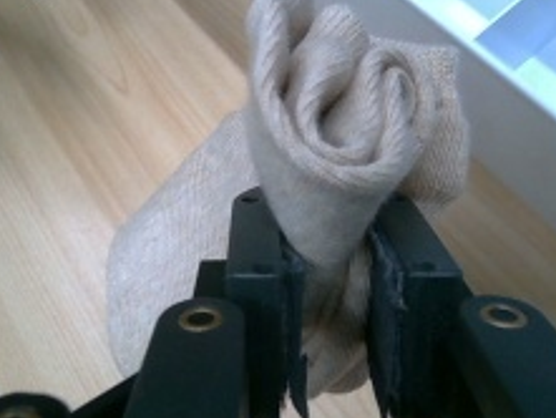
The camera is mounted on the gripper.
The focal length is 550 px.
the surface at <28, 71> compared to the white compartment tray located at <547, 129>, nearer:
the white compartment tray located at <547, 129>
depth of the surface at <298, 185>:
75 mm
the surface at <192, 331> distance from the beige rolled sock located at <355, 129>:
34 mm
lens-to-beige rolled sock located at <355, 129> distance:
74 mm
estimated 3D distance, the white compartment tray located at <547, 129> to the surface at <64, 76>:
233 mm
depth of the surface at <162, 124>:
260 mm
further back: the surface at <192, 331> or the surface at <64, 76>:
the surface at <64, 76>
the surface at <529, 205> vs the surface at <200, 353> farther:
the surface at <529, 205>
